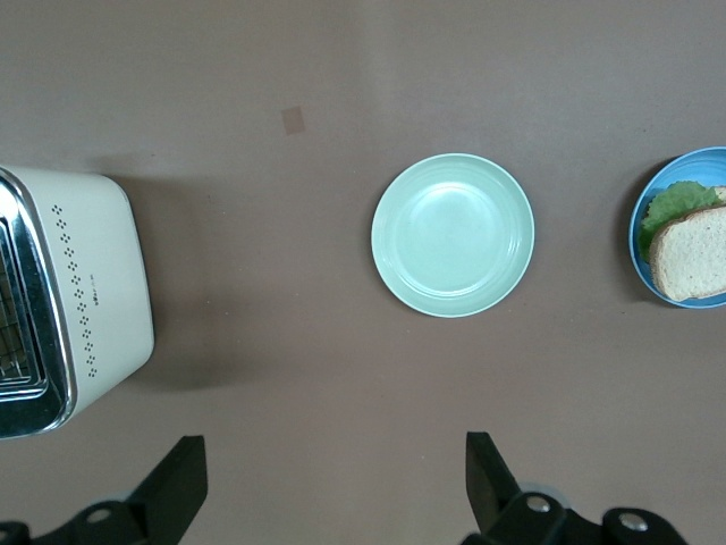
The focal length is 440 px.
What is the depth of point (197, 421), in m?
0.59
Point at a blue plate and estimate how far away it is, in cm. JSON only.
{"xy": [701, 165], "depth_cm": 54.0}
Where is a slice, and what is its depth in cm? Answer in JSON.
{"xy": [689, 246], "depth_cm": 51.0}
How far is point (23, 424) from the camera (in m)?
0.40
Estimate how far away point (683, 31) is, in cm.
52.1
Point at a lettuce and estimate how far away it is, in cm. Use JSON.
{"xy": [684, 198], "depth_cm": 52.4}
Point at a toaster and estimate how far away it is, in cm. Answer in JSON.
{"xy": [76, 328], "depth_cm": 40.5}
